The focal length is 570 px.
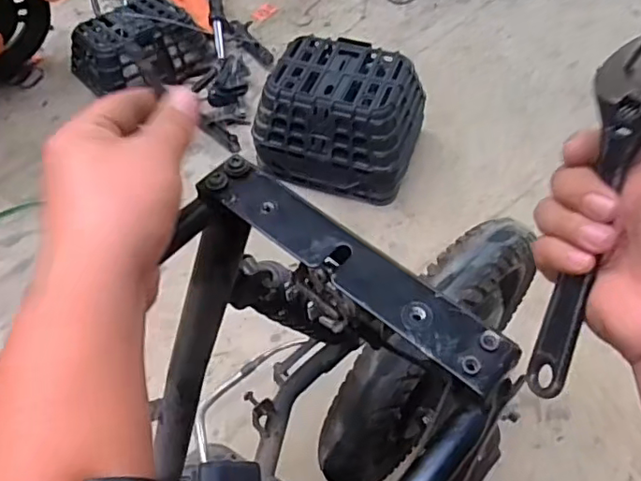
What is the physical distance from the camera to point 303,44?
45.92 inches

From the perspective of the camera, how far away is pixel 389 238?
44.29 inches

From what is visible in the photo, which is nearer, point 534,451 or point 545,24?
point 534,451

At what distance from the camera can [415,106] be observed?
114.8 centimetres

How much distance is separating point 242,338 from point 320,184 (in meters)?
0.365

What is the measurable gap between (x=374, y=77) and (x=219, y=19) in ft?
2.164

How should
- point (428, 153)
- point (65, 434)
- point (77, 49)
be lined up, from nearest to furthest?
1. point (65, 434)
2. point (428, 153)
3. point (77, 49)

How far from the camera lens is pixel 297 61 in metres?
1.141

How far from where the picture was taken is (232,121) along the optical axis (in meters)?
1.333

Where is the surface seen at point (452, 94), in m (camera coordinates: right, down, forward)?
(0.308, -0.341, 1.338)

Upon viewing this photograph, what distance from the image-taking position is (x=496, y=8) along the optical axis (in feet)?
5.223

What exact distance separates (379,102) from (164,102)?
78.5 centimetres

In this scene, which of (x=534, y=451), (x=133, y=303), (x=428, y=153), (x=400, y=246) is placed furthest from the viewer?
(x=428, y=153)

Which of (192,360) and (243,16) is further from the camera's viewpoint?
(243,16)

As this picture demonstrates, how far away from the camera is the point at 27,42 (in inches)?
56.55

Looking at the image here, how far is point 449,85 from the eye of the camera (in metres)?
1.344

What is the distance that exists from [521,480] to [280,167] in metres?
0.721

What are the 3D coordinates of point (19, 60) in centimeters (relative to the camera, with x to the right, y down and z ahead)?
(-76.6, -45.8, 146.0)

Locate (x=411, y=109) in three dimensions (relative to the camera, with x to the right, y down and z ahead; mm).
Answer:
(178, -259, 1128)

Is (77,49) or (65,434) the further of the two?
(77,49)

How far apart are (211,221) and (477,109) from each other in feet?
3.640

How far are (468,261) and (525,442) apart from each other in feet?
1.547

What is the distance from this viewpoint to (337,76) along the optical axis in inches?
43.92
